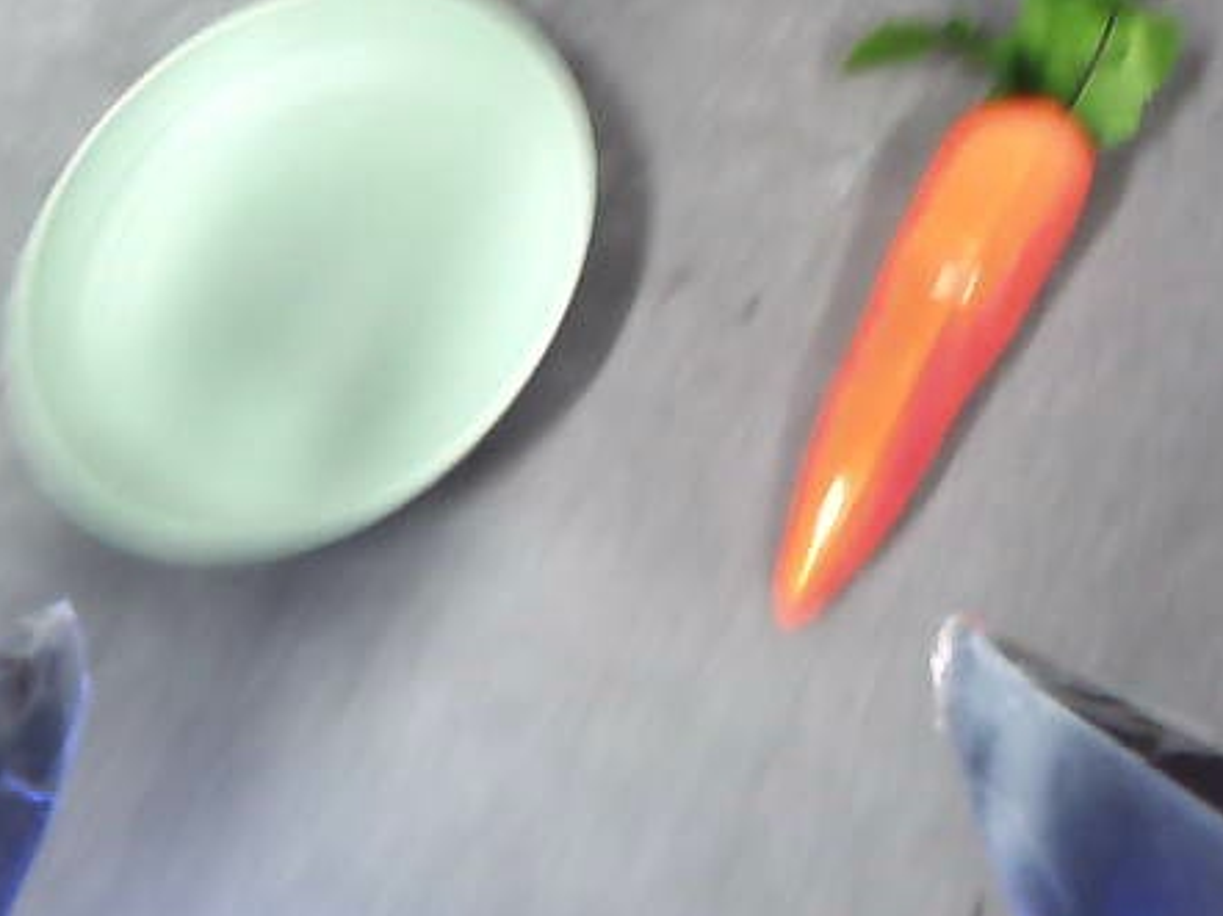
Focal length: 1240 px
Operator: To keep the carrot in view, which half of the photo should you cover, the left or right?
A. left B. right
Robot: A.
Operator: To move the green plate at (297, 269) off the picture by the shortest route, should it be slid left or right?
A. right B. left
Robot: B.
